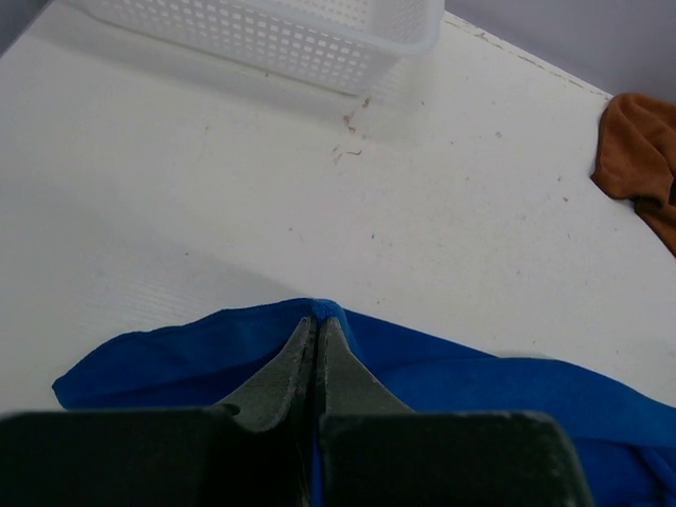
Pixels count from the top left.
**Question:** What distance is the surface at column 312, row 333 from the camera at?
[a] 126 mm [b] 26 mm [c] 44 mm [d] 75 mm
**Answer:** [a] 126 mm

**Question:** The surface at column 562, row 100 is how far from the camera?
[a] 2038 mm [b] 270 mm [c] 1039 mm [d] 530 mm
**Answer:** [d] 530 mm

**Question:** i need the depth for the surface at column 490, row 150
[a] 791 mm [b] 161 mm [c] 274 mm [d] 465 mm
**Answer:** [d] 465 mm

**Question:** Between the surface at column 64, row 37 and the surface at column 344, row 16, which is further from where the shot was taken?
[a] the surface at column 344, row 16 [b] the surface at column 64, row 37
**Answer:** [a] the surface at column 344, row 16

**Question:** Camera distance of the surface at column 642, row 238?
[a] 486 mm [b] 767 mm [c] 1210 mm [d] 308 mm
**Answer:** [a] 486 mm

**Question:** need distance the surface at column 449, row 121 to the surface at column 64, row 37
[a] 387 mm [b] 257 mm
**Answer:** [a] 387 mm

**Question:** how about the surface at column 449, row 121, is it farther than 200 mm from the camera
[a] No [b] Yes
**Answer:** [b] Yes

